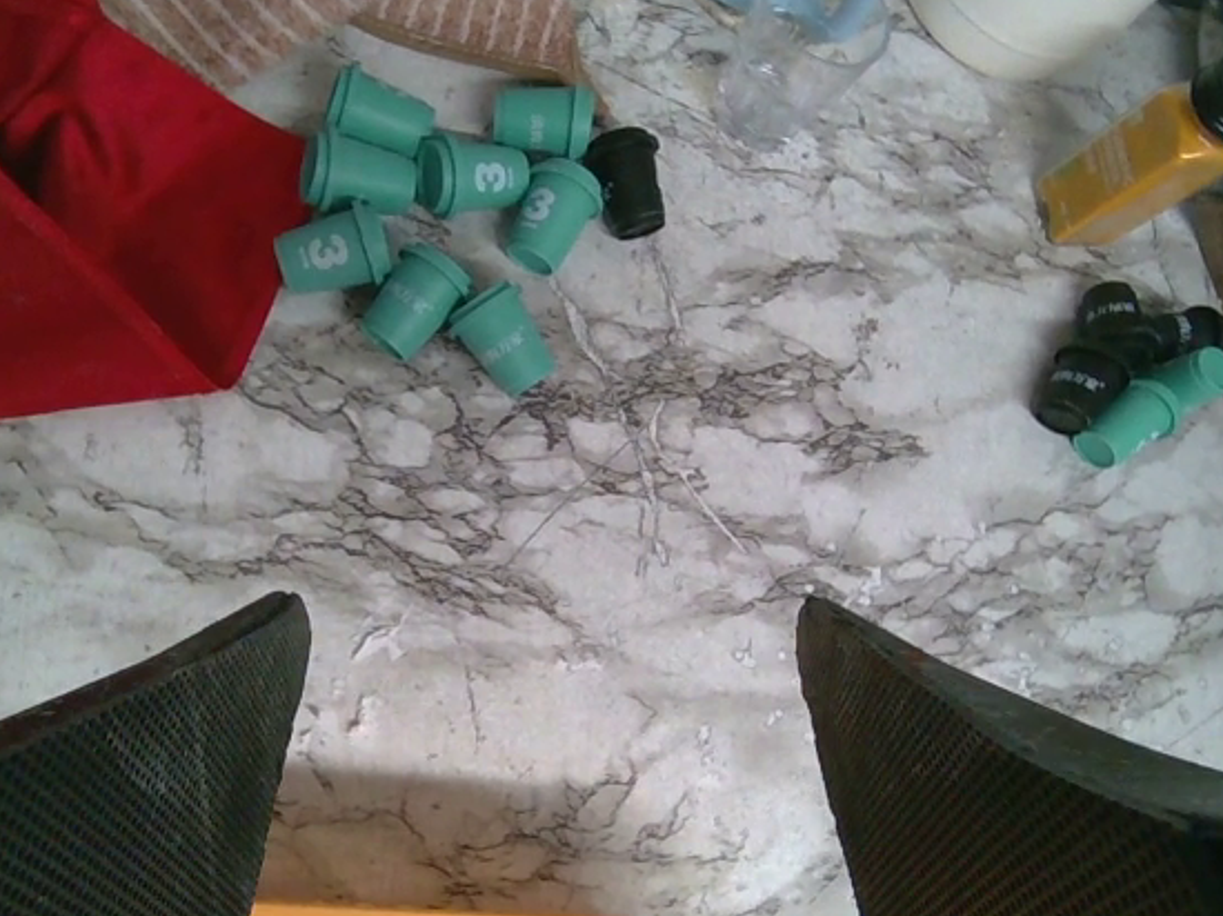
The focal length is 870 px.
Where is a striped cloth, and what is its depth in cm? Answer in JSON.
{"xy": [225, 25], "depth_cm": 35.8}
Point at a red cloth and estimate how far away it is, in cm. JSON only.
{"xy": [136, 225], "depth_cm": 35.2}
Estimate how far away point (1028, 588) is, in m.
0.427
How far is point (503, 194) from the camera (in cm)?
37.8
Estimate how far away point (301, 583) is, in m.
0.342
